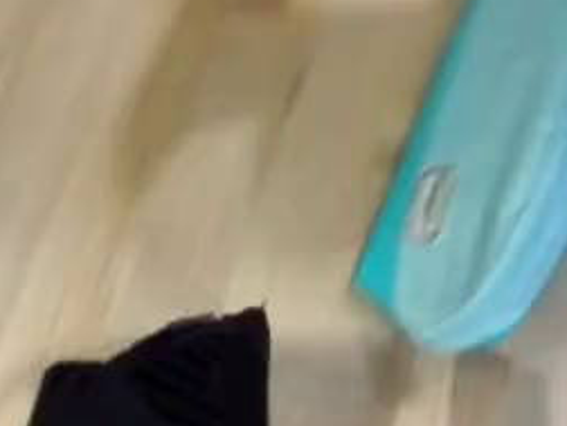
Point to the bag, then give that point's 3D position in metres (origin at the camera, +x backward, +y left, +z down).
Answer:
(527,107), at (-0.313, -0.092, -0.039)

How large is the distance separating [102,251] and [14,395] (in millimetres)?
77

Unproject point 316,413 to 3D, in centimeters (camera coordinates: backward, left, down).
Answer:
(-37.2, -1.5, 9.2)

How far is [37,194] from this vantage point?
0.39 m

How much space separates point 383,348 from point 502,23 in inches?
5.95

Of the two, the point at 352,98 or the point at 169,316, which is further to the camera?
the point at 352,98

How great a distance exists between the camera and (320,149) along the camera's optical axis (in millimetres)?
405

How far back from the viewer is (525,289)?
31.6cm

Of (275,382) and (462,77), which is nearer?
(462,77)

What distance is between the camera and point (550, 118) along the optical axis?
310 millimetres

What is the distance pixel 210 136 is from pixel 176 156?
1.9 centimetres

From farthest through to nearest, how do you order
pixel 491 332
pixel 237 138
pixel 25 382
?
pixel 237 138, pixel 25 382, pixel 491 332

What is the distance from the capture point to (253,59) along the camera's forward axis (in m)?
0.42

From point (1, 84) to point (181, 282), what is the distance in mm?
134

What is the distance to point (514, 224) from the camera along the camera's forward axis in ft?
1.00

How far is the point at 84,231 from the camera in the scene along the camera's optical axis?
1.280ft

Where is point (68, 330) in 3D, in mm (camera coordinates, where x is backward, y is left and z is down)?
(-378, 100, 55)

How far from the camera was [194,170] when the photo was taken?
0.40m
